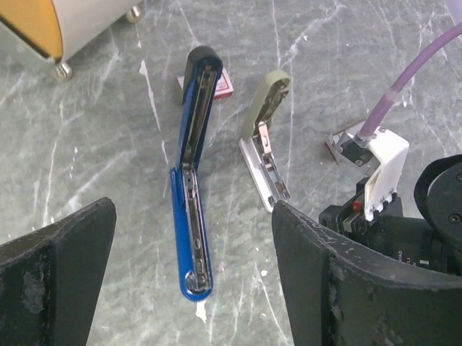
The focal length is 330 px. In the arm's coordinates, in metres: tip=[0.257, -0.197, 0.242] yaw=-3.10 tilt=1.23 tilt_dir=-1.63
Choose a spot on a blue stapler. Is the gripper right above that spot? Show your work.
Blue stapler: pixel (202, 73)
Spot straight below the gripper: (143, 246)
Gap right in the image ≈ 0.027 m
Gap up in the image ≈ 0.134 m
Image right, in the arm's axes = (cos(yaw), sin(yaw)) = (cos(-3.10), sin(-3.10)) = (-0.999, -0.042)
Image up, in the arm's axes = (-sin(yaw), cos(yaw)) = (0.042, -0.999)
Move = gap right · image right + gap up · image up = 0.027 · (-0.999, -0.042) + 0.134 · (0.042, -0.999) = (-0.021, -0.135) m
New position = tip + move = (0.257, -0.197) + (-0.021, -0.135) = (0.236, -0.332) m
Length of the move = √((-0.021)² + (-0.135)²) = 0.137 m
Lined up (within 0.02 m)? 0.137 ≥ 0.02, so no
